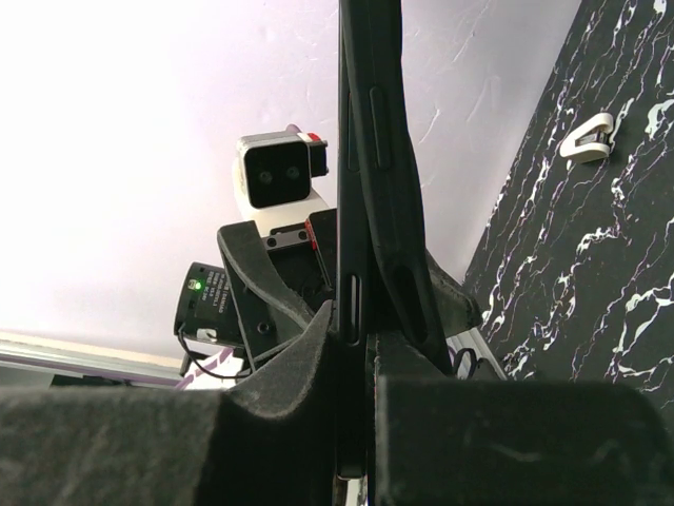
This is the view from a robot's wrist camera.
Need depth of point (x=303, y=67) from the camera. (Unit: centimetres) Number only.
67.6

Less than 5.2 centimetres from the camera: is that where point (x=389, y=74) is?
no

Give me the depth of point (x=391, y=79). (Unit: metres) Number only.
0.103

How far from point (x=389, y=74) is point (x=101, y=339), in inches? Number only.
34.2

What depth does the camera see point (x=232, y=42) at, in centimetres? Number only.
65.9

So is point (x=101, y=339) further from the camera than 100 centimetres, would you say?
no

